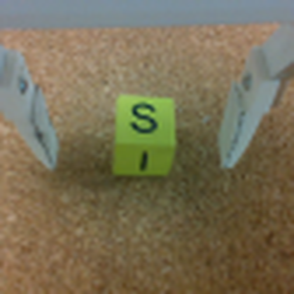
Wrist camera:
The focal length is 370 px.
Width-wise, the yellow block at pixel (145, 134) comes in at 31 mm.
Measured end to end, the yellow block at pixel (145, 134) is approximately 45 mm.
In camera coordinates, the yellow block at pixel (145, 134) has a depth of 201 mm.
